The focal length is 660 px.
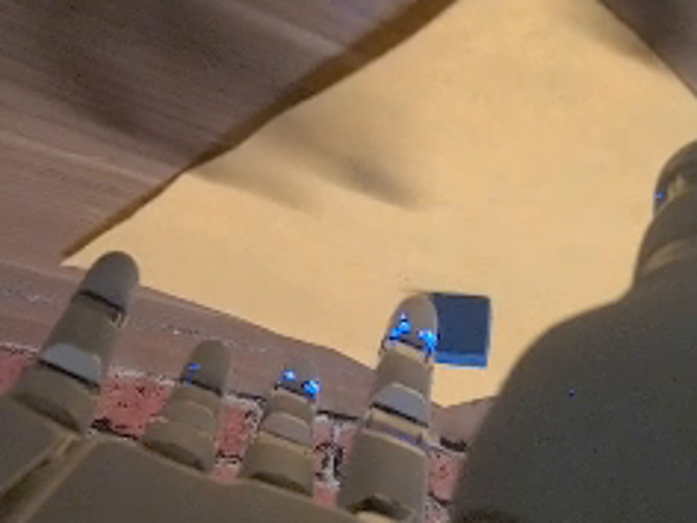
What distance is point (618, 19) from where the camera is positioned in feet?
0.443

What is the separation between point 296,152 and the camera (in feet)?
0.674

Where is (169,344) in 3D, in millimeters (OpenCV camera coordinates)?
(-148, 65, 535)

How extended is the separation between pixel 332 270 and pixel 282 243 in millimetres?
32

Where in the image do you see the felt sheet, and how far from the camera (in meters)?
[559,158], 0.184 meters

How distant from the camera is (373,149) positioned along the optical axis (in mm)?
196

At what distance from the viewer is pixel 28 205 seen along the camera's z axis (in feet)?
0.955

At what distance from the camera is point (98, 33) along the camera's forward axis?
168 millimetres

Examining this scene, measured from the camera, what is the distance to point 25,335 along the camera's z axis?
610 mm

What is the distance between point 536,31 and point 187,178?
136 mm

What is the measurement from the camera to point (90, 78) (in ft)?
0.617

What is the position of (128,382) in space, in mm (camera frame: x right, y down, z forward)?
(-244, 125, 710)

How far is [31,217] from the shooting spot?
0.305 metres

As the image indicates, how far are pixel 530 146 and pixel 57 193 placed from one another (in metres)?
0.192

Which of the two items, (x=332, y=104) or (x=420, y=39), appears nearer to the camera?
(x=420, y=39)

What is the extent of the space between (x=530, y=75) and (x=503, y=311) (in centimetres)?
17.1
